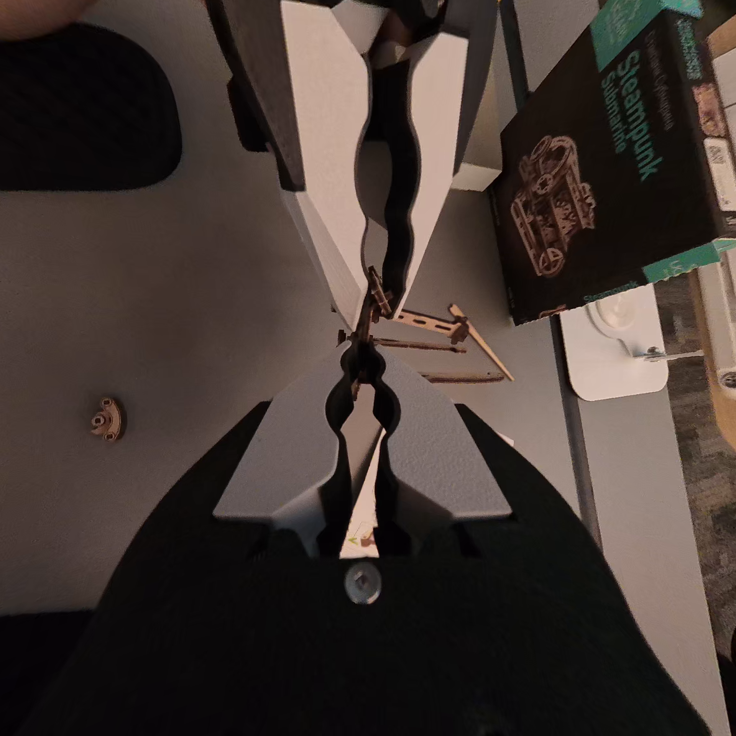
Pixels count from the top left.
Tell which is farther away: the spot at pixel <489, 385> or the spot at pixel <101, 444>.
Answer:
the spot at pixel <489, 385>
Any idea how far the spot at pixel <593, 158> is from the spot at pixel <459, 12>?
Answer:
8.1 inches
In this picture, how far from the camera is the spot at pixel <459, 12>?
Answer:
3.9 inches
Is the spot at pixel <74, 276> further back in the scene than the spot at pixel <532, 429>?
Answer:
no
